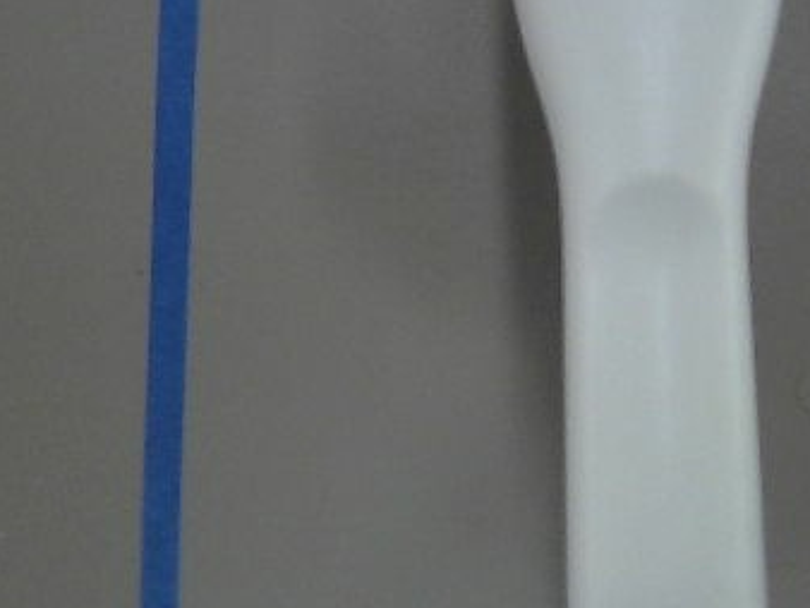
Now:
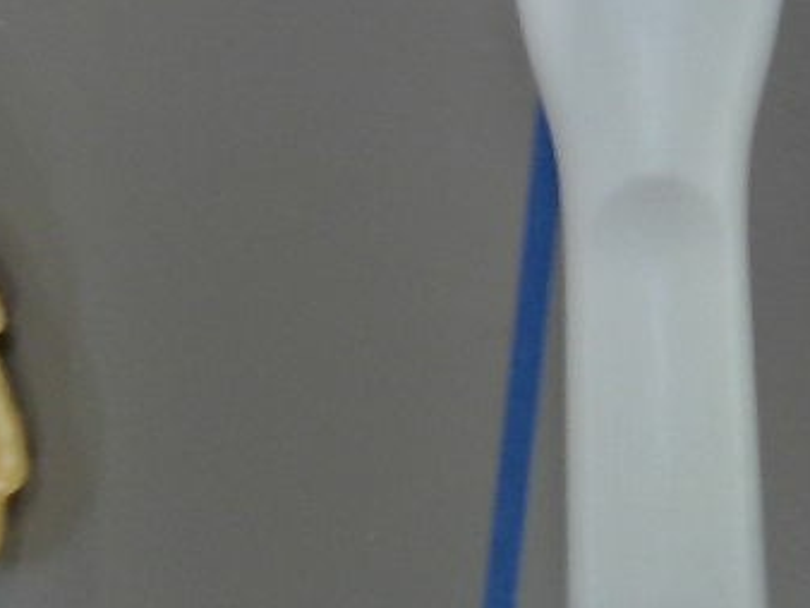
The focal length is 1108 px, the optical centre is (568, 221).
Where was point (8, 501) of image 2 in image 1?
out of view
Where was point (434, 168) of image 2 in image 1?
[42, 84]
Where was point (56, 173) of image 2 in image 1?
out of view
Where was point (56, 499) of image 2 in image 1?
out of view
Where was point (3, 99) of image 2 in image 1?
out of view
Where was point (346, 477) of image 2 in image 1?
out of view
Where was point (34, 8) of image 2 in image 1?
out of view
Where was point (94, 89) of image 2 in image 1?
out of view
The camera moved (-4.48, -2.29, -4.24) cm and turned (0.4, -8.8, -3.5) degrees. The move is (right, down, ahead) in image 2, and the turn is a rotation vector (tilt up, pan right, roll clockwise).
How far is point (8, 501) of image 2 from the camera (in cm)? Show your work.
Match in image 1: out of view, so can't triangulate
Depth ≈ 38.4 cm
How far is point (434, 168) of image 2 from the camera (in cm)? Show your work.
Match in image 1: (42, 84)
Lens distortion: small
Without the rotation = (42, 84) rotated by (-0.4, 8.8, 3.5) degrees = (246, 74)
Shift in x = 246 - 434 = -188 px
Pixels from centre = 246 - 568 = -322 px
Depth = (focal length × move right - pixels from centre × move ahead) / shift = (1108 × (-4.48) - (-322) × (-4.24)) / (-188) = (-4963.84 - 1365.28) / (-188) = -6329.12 / (-188) = 33.7 cm
